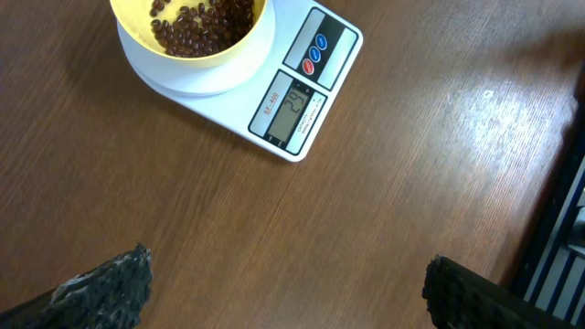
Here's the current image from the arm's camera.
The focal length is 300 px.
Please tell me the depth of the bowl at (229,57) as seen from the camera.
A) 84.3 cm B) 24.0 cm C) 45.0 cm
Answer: B
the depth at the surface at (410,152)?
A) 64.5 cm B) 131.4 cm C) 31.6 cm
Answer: C
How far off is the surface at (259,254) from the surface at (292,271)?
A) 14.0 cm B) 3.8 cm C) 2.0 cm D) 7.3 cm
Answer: B
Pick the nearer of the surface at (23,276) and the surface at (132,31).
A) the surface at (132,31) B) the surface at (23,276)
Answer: A
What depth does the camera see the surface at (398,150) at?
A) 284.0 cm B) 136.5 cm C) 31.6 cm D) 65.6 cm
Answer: C
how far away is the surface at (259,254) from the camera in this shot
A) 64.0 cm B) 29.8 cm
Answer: B
